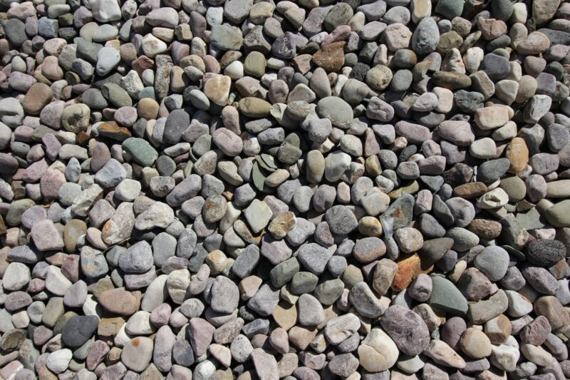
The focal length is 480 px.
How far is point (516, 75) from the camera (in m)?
0.502
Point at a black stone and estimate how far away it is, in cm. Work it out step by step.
Position in the image: (545, 252)
Endpoints: (526, 253), (565, 251)
Span in the image = sqrt((565 - 526)^2 + (253 - 251)^2) = 39 px
Real span ≈ 3.6 cm
Depth = focal length * real span / span in the image = 480 * 3.6 / 39 = 44.3 cm
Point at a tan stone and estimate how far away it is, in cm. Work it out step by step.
Position in the image: (120, 301)
Endpoints: (97, 299), (140, 303)
Span in the image = sqrt((140 - 97)^2 + (303 - 299)^2) = 43 px
Real span ≈ 4.1 cm
Depth = focal length * real span / span in the image = 480 * 4.1 / 43 = 45.8 cm
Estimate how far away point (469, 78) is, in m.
0.501
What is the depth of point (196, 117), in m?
0.518
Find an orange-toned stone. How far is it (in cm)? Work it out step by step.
Position in the image: (409, 271)
Endpoints: (392, 287), (421, 260)
Span in the image = sqrt((421 - 392)^2 + (287 - 260)^2) = 40 px
Real span ≈ 3.7 cm
Depth = focal length * real span / span in the image = 480 * 3.7 / 40 = 44.4 cm
